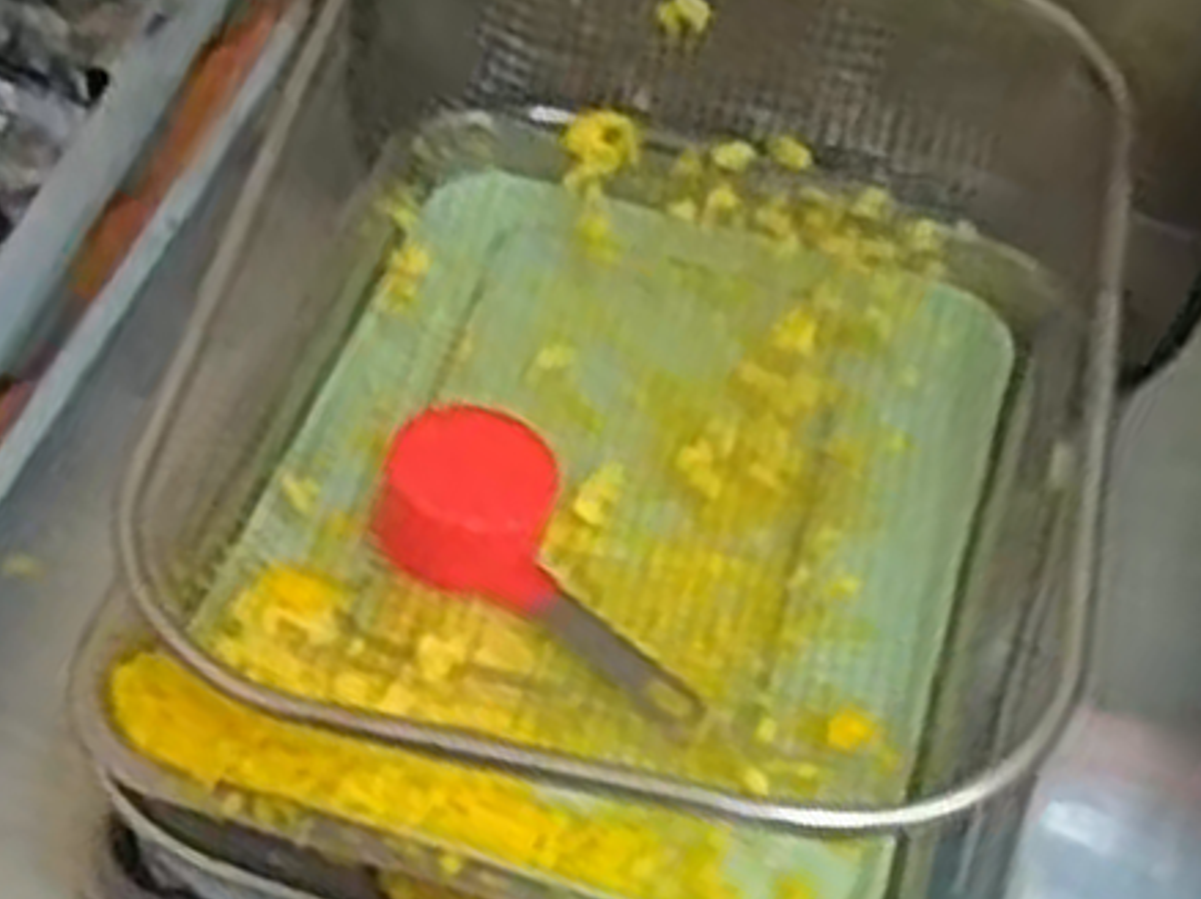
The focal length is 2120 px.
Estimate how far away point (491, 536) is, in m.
0.652
